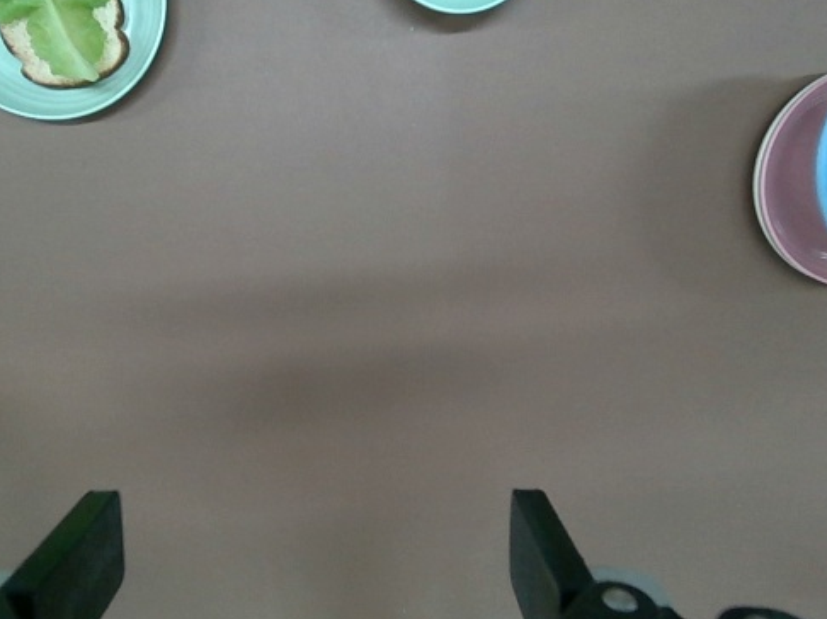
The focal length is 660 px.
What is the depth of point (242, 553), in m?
0.649
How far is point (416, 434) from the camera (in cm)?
63.2
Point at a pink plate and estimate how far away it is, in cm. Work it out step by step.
Position in the image: (788, 181)
Opposite edges: (802, 89), (824, 284)
Size in pixels = √((824 − 802)² + (284 − 89)²) = 196 px
Real size ≈ 17.7 cm
Depth = focal length × real size ÷ size in pixels = 660 × 17.7 ÷ 196 = 59.6 cm
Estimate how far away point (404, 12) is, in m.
0.569
